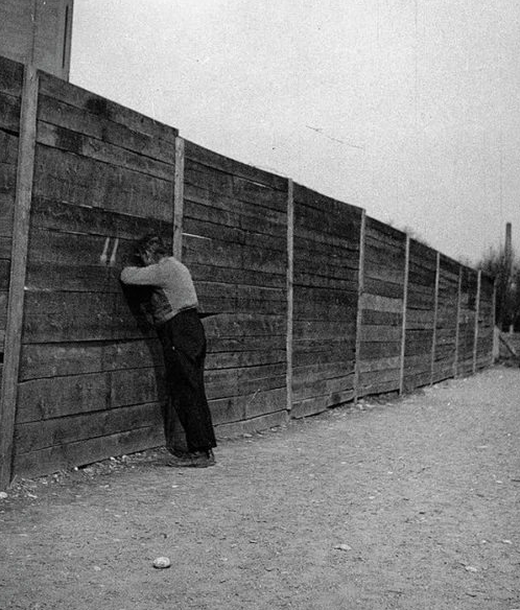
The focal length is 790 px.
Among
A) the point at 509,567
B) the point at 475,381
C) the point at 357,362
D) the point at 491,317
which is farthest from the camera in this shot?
the point at 491,317

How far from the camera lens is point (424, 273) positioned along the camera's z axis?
42.7 ft

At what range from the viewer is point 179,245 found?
5.94 meters

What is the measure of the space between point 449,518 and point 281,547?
1180 mm

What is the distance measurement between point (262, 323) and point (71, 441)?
9.20 ft

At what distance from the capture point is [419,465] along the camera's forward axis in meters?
6.07

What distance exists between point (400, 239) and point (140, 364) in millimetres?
6863

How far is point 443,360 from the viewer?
1487 cm

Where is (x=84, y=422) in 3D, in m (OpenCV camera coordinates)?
(-1.11, 0.74, 4.97)

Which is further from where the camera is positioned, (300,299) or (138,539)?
(300,299)

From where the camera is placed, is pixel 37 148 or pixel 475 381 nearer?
pixel 37 148

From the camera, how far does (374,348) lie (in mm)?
10385

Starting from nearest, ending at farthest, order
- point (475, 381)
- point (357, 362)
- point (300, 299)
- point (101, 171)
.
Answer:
1. point (101, 171)
2. point (300, 299)
3. point (357, 362)
4. point (475, 381)

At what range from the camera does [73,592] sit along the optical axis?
9.74 feet

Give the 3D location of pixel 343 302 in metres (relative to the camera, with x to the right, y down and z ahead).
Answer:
(0.97, -0.03, 9.28)

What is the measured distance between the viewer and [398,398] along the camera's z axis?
11.3 m

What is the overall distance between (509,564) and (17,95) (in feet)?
11.3

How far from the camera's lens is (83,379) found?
4.93 meters

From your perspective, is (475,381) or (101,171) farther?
(475,381)

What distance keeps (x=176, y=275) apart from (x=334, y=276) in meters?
3.95

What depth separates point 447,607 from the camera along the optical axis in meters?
3.05

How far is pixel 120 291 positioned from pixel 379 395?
6211mm

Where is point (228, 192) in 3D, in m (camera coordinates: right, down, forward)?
(-0.27, -0.94, 6.66)
